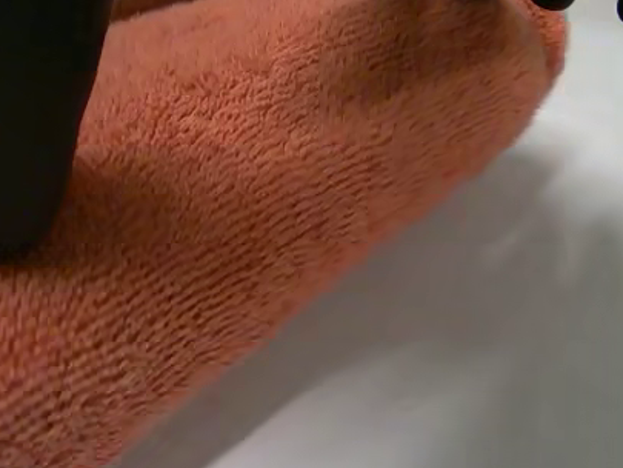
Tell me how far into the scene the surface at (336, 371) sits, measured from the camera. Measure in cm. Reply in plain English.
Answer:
The depth of the surface at (336, 371) is 14.2 centimeters.
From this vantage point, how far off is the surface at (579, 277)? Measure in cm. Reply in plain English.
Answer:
The surface at (579, 277) appears at a camera distance of 17.5 centimeters.
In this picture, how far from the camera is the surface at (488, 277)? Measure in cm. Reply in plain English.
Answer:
Measured from the camera, the surface at (488, 277) is 17.5 centimeters away.
